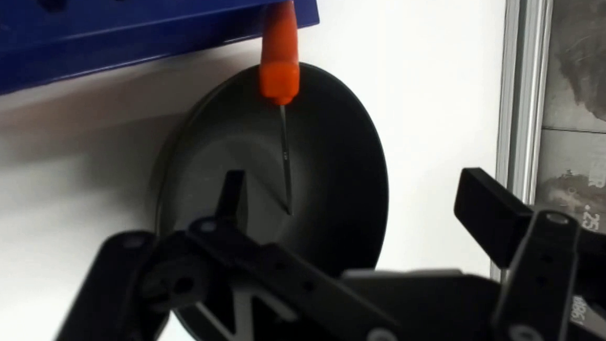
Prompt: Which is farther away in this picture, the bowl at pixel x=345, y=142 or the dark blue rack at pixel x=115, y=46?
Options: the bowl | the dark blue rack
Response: the bowl

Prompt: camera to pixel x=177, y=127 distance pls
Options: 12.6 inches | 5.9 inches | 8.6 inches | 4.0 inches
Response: 8.6 inches

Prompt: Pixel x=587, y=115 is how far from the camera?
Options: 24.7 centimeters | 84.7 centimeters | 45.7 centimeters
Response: 45.7 centimeters

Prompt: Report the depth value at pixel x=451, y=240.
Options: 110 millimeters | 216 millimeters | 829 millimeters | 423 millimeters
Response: 423 millimeters

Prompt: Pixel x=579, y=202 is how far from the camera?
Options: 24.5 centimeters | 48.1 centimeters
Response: 48.1 centimeters

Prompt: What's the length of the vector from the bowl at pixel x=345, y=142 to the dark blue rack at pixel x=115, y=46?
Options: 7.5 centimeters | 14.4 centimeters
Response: 14.4 centimeters

